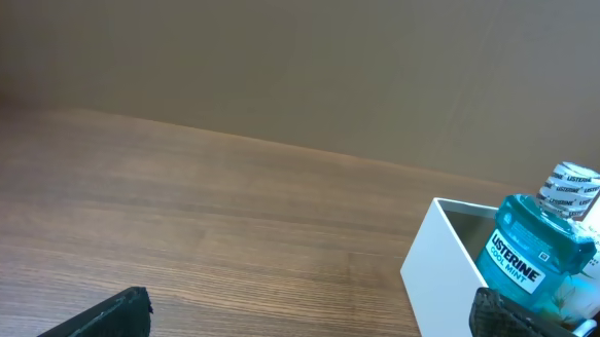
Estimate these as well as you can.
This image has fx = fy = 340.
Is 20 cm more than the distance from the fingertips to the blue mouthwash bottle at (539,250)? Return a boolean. false
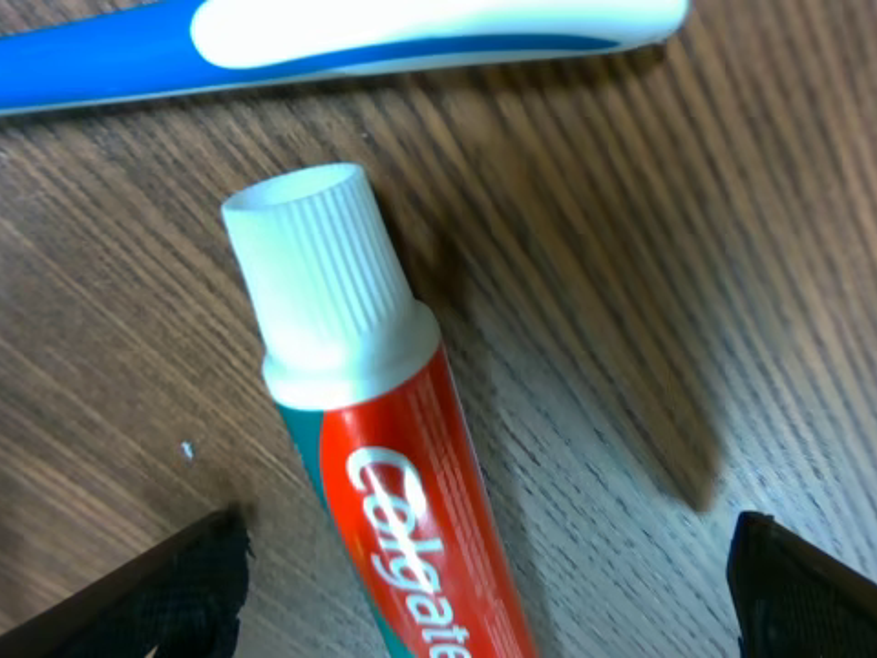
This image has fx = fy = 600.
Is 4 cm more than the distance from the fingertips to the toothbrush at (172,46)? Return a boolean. false
